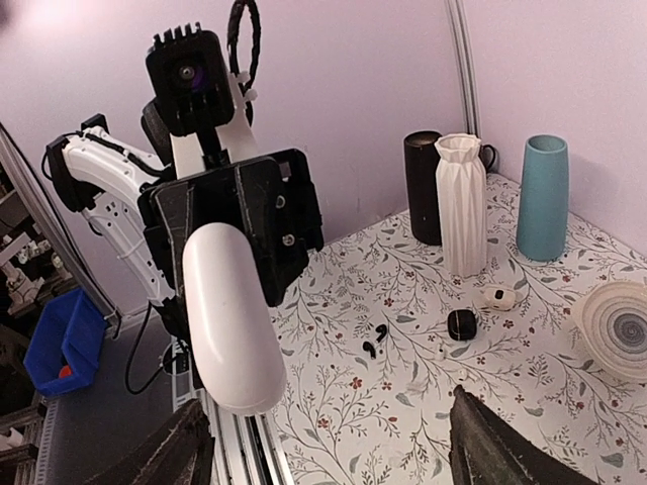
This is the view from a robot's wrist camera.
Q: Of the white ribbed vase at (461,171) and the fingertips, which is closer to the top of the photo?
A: The white ribbed vase at (461,171)
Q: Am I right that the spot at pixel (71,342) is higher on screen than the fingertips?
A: Yes
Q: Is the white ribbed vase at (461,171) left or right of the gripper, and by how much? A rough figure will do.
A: Right: 20 centimeters
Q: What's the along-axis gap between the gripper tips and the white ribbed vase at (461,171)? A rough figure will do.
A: 40 centimeters
